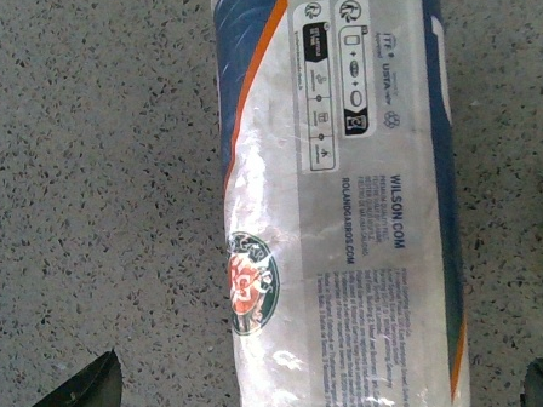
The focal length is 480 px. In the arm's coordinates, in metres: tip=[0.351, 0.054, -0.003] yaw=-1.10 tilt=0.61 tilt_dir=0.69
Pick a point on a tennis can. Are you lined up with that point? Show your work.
Tennis can: at (344, 268)
Spot straight below the gripper: (319, 353)
Gap right in the picture ≈ 0.007 m
Gap up in the picture ≈ 0.022 m
Picture right, in the arm's axes = (cos(yaw), sin(yaw)) = (cos(-1.10), sin(-1.10)) = (0.454, -0.891)
Picture up, in the arm's axes = (-sin(yaw), cos(yaw)) = (0.891, 0.454)
Move = gap right × picture right + gap up × picture up = 0.007 × (0.454, -0.891) + 0.022 × (0.891, 0.454) = (0.023, 0.004) m
Target = tip + move = (0.351, 0.054) + (0.023, 0.004) = (0.374, 0.058) m
Length of the move = √(0.023² + 0.004²) = 0.023 m
Lined up (within 0.02 m)? 0.023 ≥ 0.02, so no
